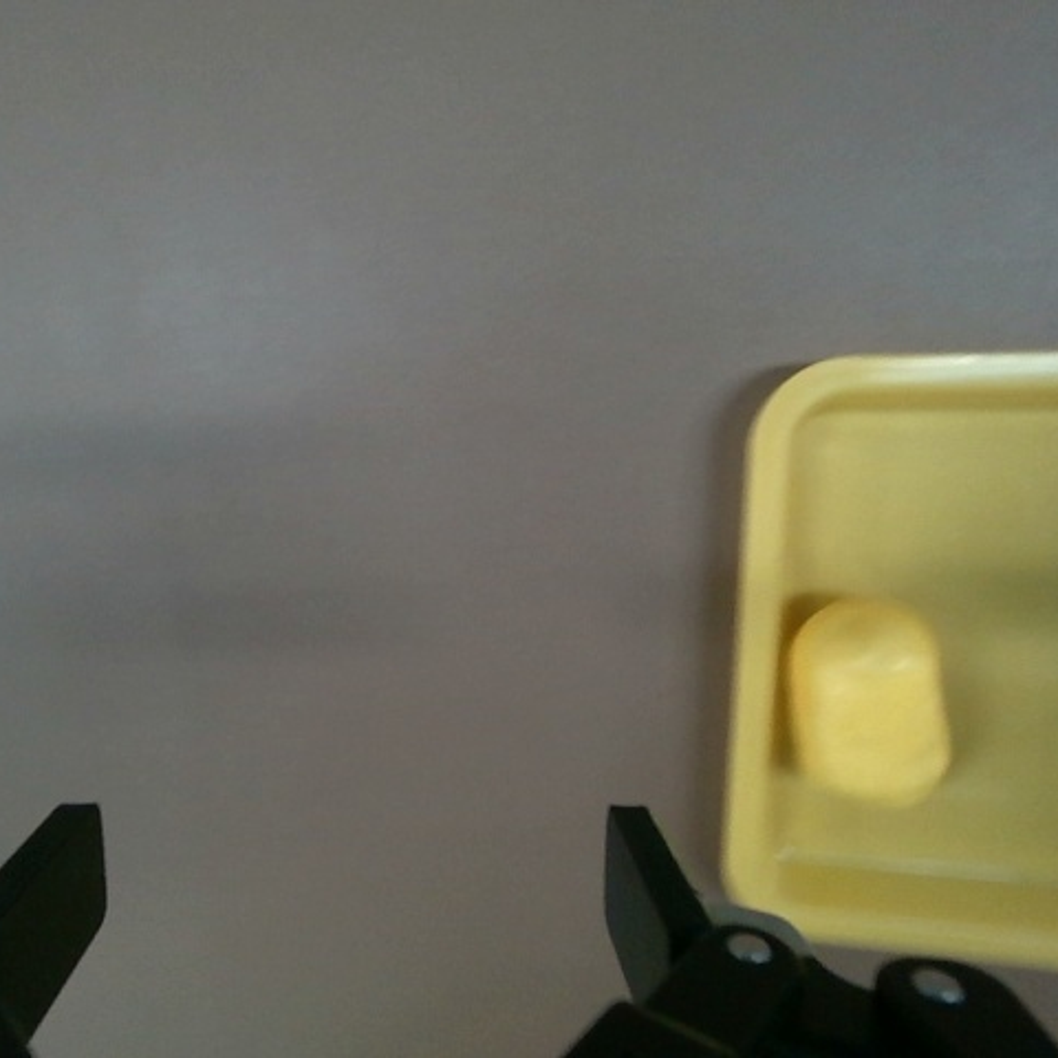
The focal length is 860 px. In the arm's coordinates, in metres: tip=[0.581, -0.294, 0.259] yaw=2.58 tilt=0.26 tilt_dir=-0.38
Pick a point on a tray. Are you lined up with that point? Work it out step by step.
Tray: at (999, 439)
Spot straight below the gripper: (527, 594)
Offset right in the picture: about 0.199 m
Offset up in the picture: about 0.073 m
Picture right, in the arm's axes = (cos(yaw), sin(yaw)) = (cos(2.58), sin(2.58)) = (-0.846, 0.533)
Picture up, in the arm's axes = (-sin(yaw), cos(yaw)) = (-0.533, -0.846)
Move = offset right * picture right + offset up * picture up = 0.199 * (-0.846, 0.533) + 0.073 * (-0.533, -0.846) = (-0.207, 0.044) m
Target = tip + move = (0.581, -0.294) + (-0.207, 0.044) = (0.374, -0.250) m
Distance to move = sqrt((-0.207)^2 + 0.044^2) = 0.212 m
Lined up (within 0.02 m)? 0.212 >= 0.02, so no
